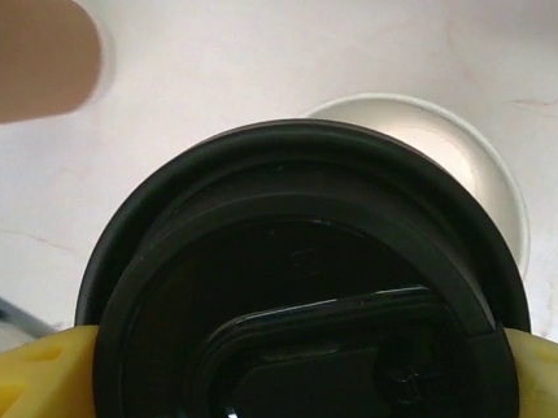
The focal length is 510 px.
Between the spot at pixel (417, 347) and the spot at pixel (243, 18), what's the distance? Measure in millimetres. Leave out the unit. 212
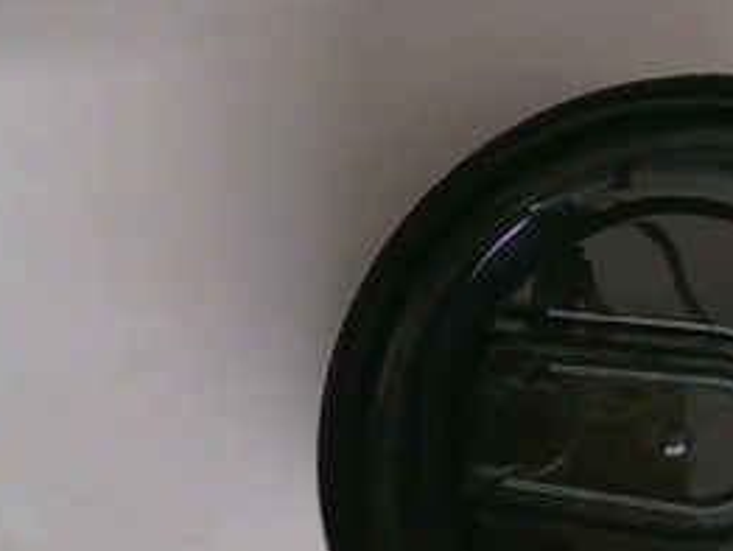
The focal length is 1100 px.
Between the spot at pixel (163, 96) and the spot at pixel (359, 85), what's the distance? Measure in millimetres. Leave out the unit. 29
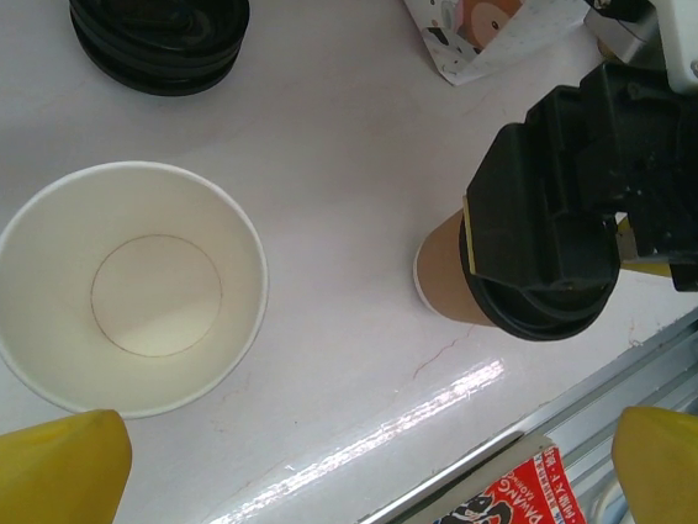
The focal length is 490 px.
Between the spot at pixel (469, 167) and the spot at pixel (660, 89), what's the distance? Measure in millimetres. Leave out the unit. 206
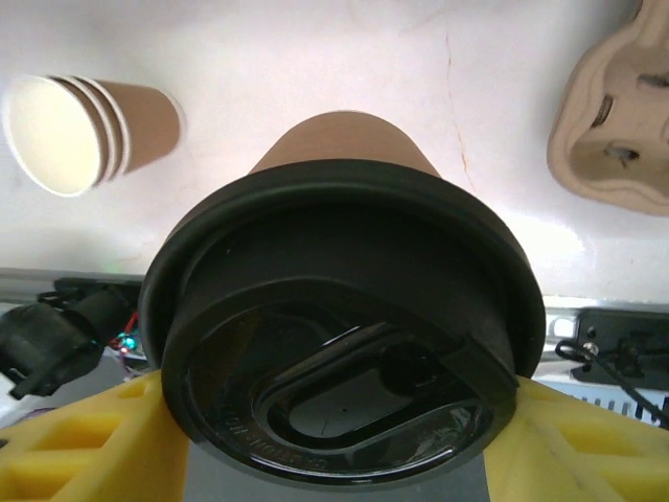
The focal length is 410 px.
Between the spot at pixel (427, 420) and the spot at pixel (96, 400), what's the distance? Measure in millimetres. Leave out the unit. 67
